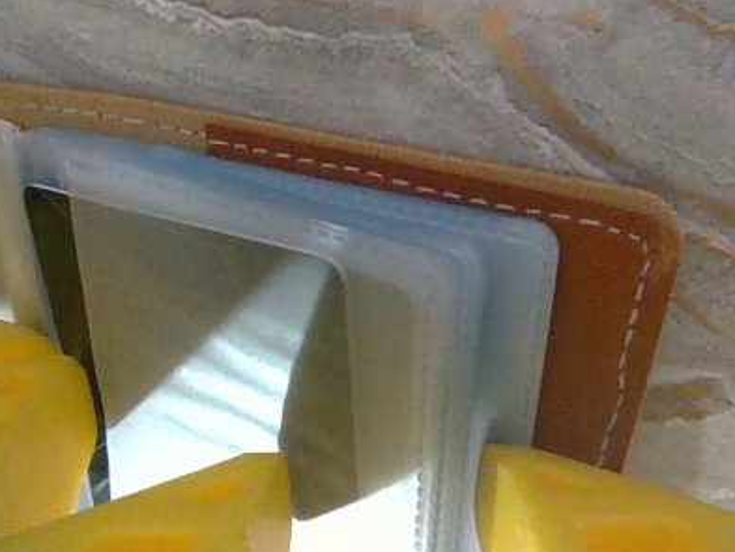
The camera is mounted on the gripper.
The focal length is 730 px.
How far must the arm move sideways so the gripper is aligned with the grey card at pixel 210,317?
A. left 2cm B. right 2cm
A
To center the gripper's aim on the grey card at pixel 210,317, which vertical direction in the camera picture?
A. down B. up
B
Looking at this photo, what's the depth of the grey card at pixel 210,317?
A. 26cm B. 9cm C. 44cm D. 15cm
B
